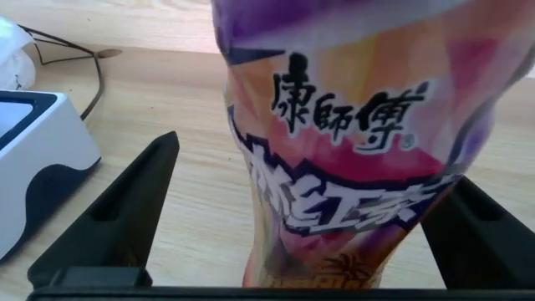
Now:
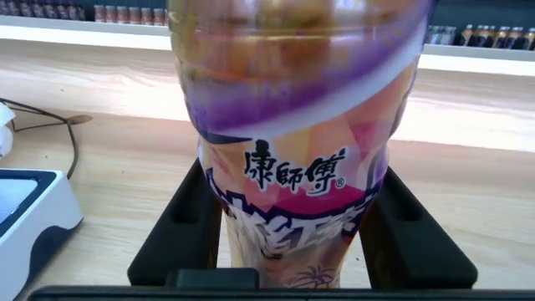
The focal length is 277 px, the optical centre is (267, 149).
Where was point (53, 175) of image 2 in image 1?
[54, 97]
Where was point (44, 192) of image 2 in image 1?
[39, 118]
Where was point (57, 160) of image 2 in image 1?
[81, 94]
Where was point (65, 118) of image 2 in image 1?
[93, 51]
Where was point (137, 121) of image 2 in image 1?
[170, 55]
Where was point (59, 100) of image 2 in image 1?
[87, 32]
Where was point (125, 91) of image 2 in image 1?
[156, 18]
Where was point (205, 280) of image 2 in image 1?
on the gripper
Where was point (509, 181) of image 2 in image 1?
out of view
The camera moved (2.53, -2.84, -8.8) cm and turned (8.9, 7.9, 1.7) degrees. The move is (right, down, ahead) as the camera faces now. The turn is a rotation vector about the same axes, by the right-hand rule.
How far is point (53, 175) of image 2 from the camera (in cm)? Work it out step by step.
Same point in image 1: (54, 97)
Lens distortion: small
With the camera's turn undone = (54, 97) rotated by (-8.9, -7.9, -1.7) degrees = (-11, 144)
Parallax in x = -11 − 53 = -64 px
Pixels from centre = -11 − 267 = -278 px
Depth = (focal length × move right − pixels from centre × move ahead) ÷ parallax = (277 × 2.53 − (-278) × (-8.8)) ÷ (-64) = (700.81 − 2446.4) ÷ (-64) = -1745.59 ÷ (-64) = 27.3 cm
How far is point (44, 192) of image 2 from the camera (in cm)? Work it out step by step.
Same point in image 1: (39, 118)
Lens distortion: small
With the camera's turn undone = (39, 118) rotated by (-8.9, -7.9, -1.7) degrees = (-33, 168)
Parallax in x = -33 − 44 = -77 px
Pixels from centre = -33 − 267 = -300 px
Depth = (focal length × move right − pixels from centre × move ahead) ÷ parallax = (277 × 2.53 − (-300) × (-8.8)) ÷ (-77) = (700.81 − 2640) ÷ (-77) = -1939.19 ÷ (-77) = 25.2 cm
